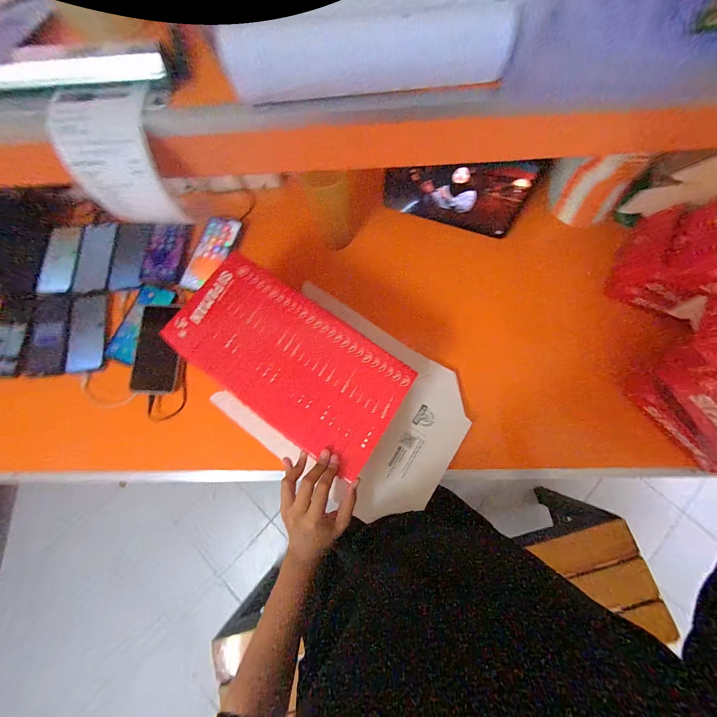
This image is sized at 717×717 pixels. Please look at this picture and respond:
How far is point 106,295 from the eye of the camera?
602mm

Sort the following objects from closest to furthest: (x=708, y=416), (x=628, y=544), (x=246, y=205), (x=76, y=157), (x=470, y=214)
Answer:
1. (x=76, y=157)
2. (x=708, y=416)
3. (x=470, y=214)
4. (x=246, y=205)
5. (x=628, y=544)

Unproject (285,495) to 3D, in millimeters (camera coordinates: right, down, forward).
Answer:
(-93, 174, 383)

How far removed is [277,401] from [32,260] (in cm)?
64.8

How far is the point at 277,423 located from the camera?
0.417 m

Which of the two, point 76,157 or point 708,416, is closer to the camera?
point 76,157

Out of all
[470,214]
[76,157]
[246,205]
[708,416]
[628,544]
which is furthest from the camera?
[628,544]

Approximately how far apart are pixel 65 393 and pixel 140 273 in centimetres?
46.7

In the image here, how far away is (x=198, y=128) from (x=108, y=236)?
19.52 inches

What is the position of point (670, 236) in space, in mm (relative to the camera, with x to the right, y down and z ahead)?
(481, -188, 464)

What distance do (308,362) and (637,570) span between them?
1052 mm

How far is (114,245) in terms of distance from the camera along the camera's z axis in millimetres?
631

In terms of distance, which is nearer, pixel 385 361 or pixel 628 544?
pixel 385 361

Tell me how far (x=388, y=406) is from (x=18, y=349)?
0.732 metres

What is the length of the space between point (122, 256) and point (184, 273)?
0.148 m

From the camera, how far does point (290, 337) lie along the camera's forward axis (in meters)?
0.448

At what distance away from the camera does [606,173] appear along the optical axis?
1.697ft

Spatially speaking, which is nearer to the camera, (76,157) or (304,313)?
(76,157)

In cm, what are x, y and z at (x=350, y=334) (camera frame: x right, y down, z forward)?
(-1.1, -3.6, 44.5)

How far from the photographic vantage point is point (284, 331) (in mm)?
450

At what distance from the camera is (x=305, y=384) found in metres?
0.430

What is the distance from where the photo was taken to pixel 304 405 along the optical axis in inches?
16.61

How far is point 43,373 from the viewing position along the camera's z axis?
23.21 inches
